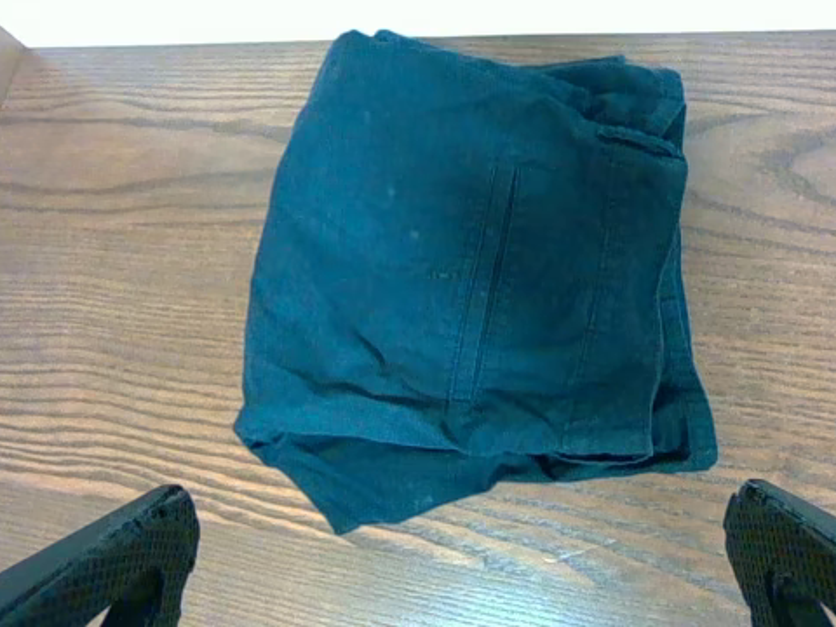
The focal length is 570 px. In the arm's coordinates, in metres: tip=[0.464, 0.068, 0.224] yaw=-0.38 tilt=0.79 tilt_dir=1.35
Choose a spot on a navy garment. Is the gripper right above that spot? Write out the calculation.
Navy garment: pixel (467, 333)
Where the gripper would land: (525, 507)
Offset right in the image ≈ -0.028 m
Offset up in the image ≈ 0.092 m
Image right, in the arm's axes = (cos(yaw), sin(yaw)) = (cos(-0.38), sin(-0.38)) = (0.929, -0.371)
Image up, in the arm's axes = (-sin(yaw), cos(yaw)) = (0.371, 0.929)
Move = offset right × image right + offset up × image up = -0.028 × (0.929, -0.371) + 0.092 × (0.371, 0.929) = (0.008, 0.096) m
Goal = tip + move = (0.464, 0.068) + (0.008, 0.096) = (0.472, 0.164) m
Length of the move = √(0.008² + 0.096²) = 0.096 m
Lined up (within 0.02 m)? 0.096 ≥ 0.02, so no
